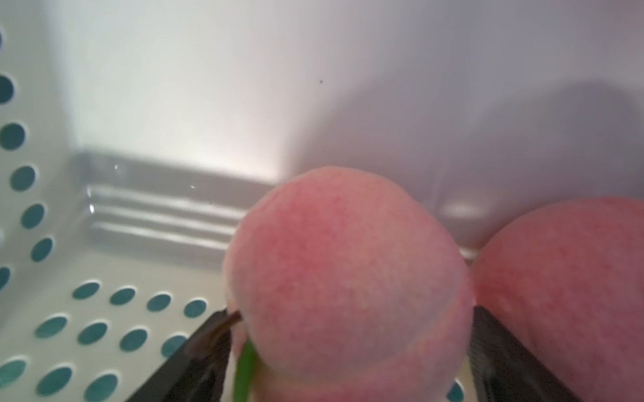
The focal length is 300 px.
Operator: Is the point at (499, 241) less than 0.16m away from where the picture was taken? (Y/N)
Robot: Y
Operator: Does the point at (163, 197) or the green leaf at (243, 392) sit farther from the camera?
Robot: The point at (163, 197)
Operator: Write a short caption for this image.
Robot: Two fuzzy pink peach-like objects in a white perforated basket.
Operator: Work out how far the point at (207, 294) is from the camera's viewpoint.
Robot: ~0.133m
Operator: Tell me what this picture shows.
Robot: A close view of two pink, peach-like objects in a white basket with holes, with dark gripper fingers around the nearer one.
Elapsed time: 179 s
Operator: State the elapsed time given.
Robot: 179 seconds
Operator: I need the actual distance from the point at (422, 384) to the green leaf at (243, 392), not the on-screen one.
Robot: ~0.050m
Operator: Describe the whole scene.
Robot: Two round, fuzzy pink objects that look like peaches sit in a white plastic basket with round holes. The nearer one has a brown stem-like piece and a narrow green piece at its lower left, and dark gripper fingers show at the bottom edge. A plain pale surface fills the background, and the image is a little blurry.
